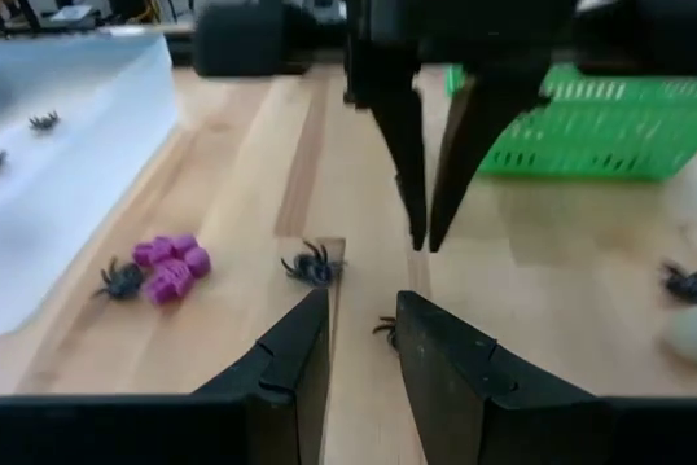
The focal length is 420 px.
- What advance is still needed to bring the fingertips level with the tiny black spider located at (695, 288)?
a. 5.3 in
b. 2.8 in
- b
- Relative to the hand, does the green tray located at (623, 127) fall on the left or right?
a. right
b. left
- a
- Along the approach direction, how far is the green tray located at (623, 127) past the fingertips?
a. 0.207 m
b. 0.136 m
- b
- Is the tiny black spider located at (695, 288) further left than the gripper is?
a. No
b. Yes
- a
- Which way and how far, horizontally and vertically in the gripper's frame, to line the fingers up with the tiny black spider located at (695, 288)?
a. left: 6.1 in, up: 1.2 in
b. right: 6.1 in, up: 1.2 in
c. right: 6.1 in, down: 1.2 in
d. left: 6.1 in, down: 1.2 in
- c
